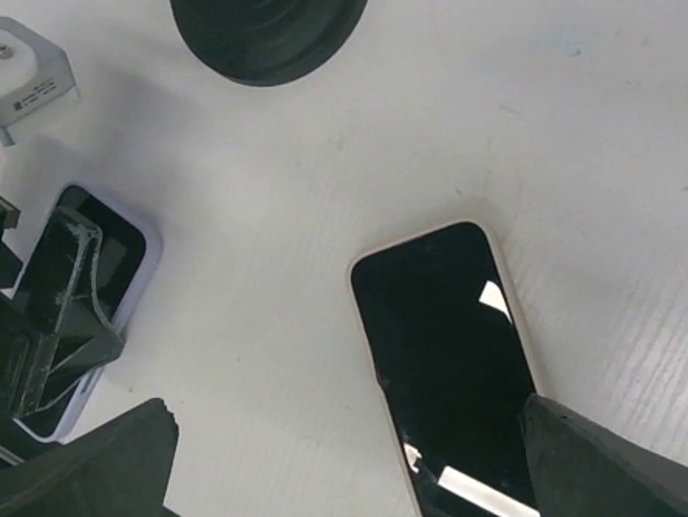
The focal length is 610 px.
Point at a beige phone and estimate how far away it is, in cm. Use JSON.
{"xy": [446, 376], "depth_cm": 28.6}
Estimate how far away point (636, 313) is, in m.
0.27
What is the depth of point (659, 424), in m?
0.27
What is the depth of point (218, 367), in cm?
33.7
